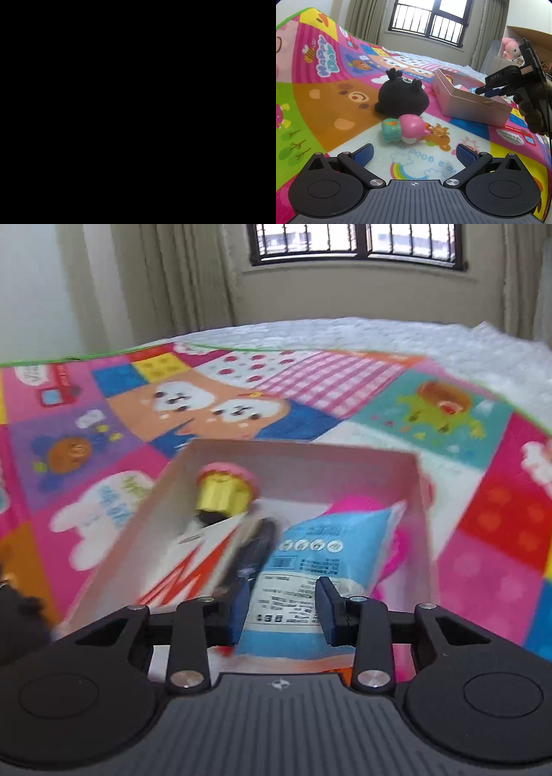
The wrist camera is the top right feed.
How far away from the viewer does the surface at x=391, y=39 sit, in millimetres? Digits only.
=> 1852
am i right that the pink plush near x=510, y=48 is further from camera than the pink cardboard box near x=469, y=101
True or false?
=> true
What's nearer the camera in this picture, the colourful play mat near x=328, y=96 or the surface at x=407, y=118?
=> surface at x=407, y=118
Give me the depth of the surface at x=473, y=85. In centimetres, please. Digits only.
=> 43.9
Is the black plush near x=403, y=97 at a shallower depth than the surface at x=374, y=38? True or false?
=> true
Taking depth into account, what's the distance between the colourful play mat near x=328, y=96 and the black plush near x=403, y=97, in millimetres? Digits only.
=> 168
